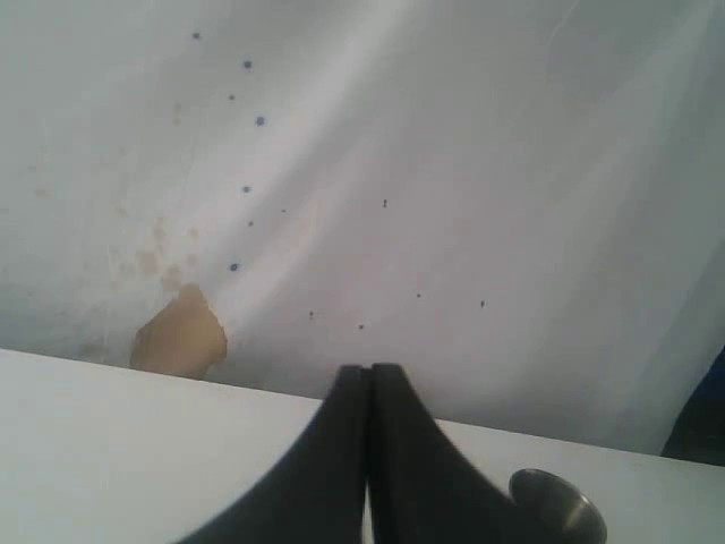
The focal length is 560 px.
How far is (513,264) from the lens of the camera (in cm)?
78.5

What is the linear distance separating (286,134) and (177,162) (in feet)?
0.426

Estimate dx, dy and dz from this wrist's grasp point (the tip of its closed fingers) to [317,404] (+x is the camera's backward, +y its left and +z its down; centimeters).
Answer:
(-63.1, 6.0, 17.9)

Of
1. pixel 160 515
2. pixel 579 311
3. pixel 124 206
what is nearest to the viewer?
pixel 160 515

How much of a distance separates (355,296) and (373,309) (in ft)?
0.113

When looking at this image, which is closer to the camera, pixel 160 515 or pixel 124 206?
pixel 160 515

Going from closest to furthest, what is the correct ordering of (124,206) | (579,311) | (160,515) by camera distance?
1. (160,515)
2. (124,206)
3. (579,311)

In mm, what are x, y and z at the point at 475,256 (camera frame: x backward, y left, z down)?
(-770, -158, 13)

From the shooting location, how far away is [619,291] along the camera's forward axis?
0.830 metres

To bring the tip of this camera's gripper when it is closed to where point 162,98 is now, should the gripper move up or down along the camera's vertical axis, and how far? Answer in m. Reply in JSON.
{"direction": "up", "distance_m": 0.195}

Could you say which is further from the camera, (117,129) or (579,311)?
(579,311)

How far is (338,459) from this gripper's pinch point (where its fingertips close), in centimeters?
4.1

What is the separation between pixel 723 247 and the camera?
32.42 inches

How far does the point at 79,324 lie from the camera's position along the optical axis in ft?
2.330

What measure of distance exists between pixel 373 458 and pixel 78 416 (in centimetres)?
59.1

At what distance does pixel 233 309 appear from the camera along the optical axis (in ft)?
2.421

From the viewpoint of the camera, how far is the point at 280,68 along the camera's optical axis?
24.81 inches

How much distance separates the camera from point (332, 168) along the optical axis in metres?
0.686

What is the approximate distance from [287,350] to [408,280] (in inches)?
7.66

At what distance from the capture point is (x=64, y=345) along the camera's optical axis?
71.7cm

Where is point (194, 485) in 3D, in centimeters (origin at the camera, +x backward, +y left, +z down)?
(-55.8, 16.5, 23.7)

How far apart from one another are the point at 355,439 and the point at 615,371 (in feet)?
2.998

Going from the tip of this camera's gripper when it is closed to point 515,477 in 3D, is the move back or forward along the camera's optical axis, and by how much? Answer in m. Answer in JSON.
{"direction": "forward", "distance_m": 0.444}

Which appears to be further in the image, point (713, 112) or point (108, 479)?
point (713, 112)

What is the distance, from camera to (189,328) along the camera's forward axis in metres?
0.732

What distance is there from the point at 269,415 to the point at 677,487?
0.634m

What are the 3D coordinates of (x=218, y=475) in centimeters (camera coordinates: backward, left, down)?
(-58.0, 14.8, 23.6)
